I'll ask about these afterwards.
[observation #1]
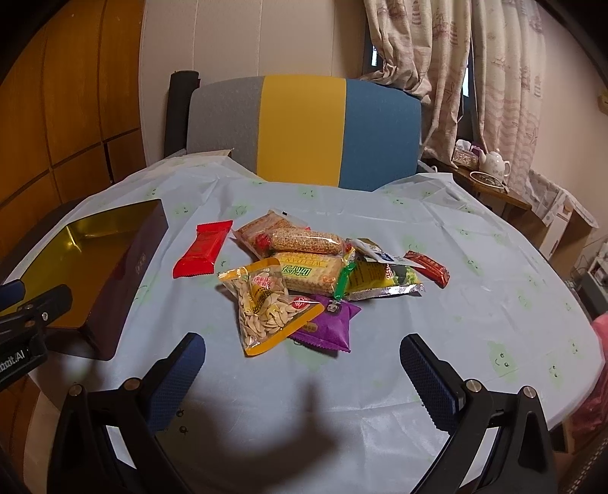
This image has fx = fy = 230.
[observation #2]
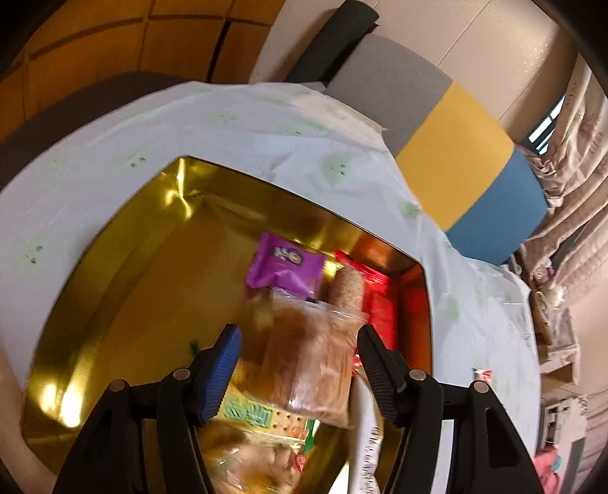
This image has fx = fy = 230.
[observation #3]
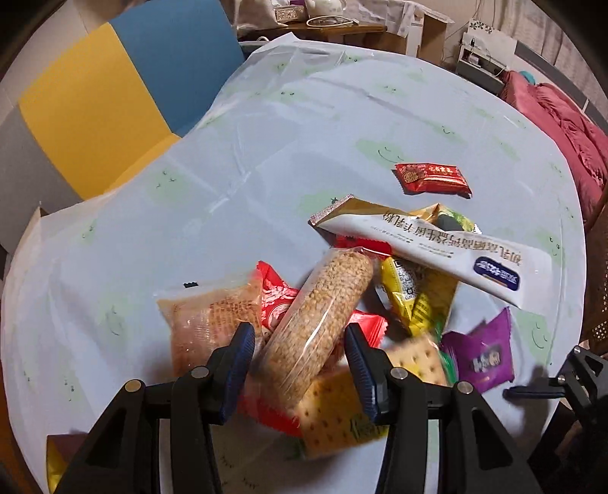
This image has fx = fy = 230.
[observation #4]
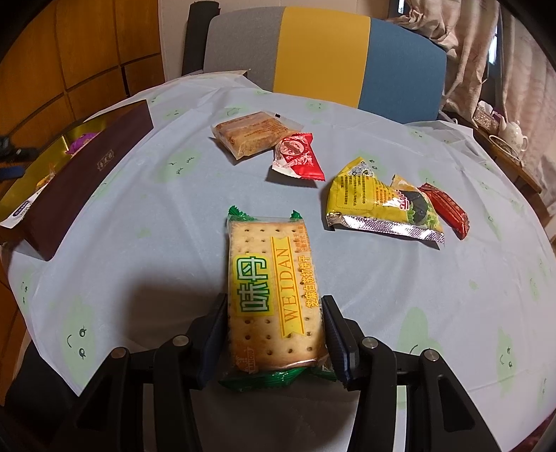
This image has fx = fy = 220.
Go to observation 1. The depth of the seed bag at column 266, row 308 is 21.3 cm.
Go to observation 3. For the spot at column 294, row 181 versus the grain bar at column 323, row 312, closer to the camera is the grain bar at column 323, row 312.
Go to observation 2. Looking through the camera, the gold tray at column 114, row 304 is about 14.1 cm away.
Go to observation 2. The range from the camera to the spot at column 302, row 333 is 14.6 cm.
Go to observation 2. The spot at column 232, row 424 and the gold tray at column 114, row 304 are 12.7 cm apart.
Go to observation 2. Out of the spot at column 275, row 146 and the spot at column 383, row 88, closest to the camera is the spot at column 275, row 146.
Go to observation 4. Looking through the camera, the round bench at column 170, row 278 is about 12.5 cm away.
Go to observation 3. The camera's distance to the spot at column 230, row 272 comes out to 16.6 cm.
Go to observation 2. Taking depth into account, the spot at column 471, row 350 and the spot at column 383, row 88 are 86.4 cm apart.
